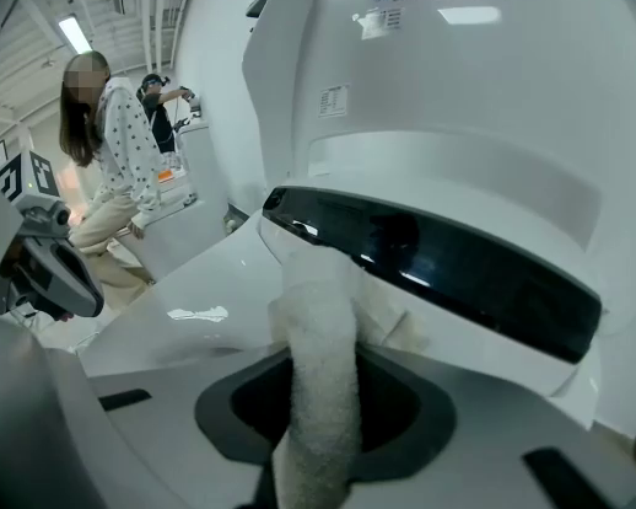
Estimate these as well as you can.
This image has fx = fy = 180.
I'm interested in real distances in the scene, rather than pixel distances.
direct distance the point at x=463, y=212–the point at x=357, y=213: 73 mm
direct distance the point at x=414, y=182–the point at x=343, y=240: 89 mm
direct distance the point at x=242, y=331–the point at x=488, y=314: 173 mm
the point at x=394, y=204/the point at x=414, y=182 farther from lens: The point at x=414, y=182
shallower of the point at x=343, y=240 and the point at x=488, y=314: The point at x=488, y=314
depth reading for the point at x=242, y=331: 149 mm
